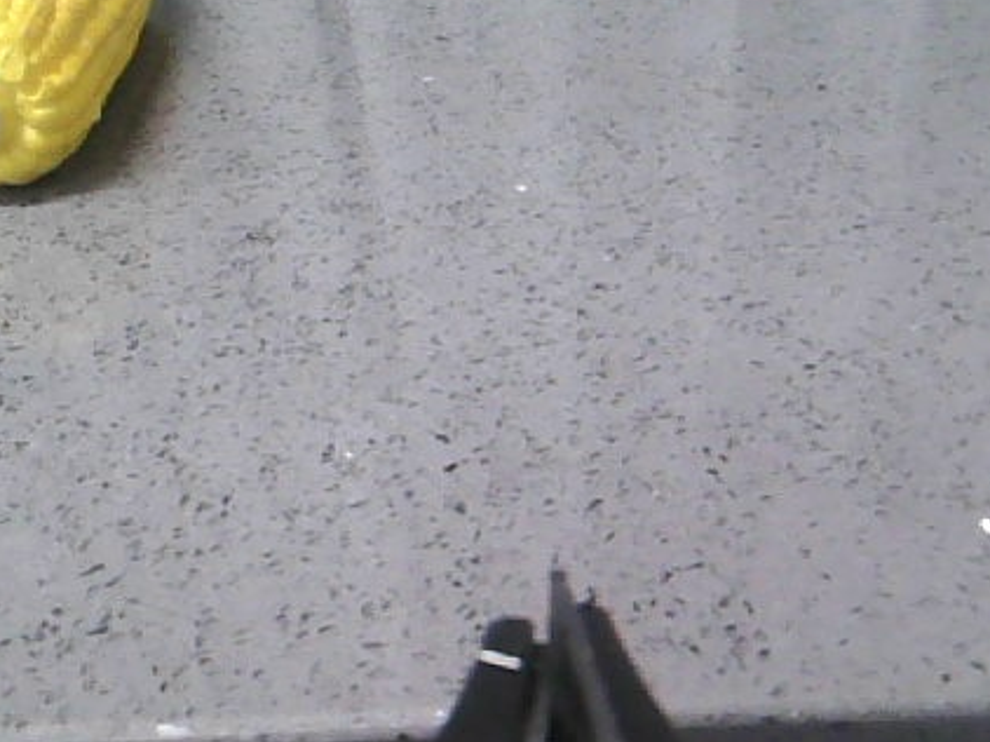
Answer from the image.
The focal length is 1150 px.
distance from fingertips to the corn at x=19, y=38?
0.240 m
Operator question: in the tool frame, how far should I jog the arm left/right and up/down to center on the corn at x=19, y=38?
left: 0.129 m and up: 0.050 m
